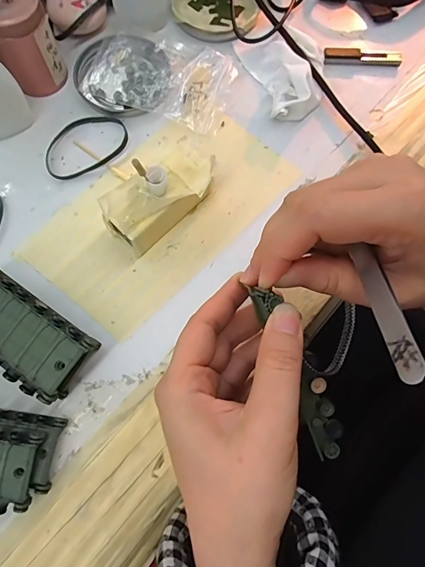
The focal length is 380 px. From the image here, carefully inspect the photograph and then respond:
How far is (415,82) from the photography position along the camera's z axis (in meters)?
0.330

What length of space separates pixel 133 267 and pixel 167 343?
0.061 meters

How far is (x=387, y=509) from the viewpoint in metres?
0.264

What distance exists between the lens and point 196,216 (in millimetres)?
289

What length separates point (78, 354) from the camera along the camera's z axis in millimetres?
217

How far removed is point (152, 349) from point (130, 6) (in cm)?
28.4

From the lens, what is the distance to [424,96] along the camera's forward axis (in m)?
0.322

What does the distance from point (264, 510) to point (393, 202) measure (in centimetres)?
13.4

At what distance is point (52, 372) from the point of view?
0.705 ft

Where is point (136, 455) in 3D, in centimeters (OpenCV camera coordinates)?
(-4.9, 11.0, 24.0)

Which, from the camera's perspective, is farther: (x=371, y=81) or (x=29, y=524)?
(x=371, y=81)

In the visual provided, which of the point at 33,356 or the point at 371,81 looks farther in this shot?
the point at 371,81

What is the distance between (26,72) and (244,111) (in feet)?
0.580

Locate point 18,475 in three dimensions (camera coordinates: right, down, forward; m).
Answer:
(-0.112, 0.110, 0.216)

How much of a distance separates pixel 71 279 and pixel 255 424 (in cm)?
17.8

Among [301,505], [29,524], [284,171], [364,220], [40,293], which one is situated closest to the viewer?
[364,220]

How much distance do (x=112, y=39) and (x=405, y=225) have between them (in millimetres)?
303

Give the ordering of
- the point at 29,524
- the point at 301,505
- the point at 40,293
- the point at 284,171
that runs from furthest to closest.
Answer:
the point at 284,171
the point at 40,293
the point at 29,524
the point at 301,505

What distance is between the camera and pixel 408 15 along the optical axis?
0.353 meters

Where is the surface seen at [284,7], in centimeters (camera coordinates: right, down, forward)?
(6.7, -25.8, 35.3)

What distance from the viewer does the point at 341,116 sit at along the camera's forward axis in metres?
0.316

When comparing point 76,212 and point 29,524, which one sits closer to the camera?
point 29,524

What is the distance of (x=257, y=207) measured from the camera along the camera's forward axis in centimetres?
29.1
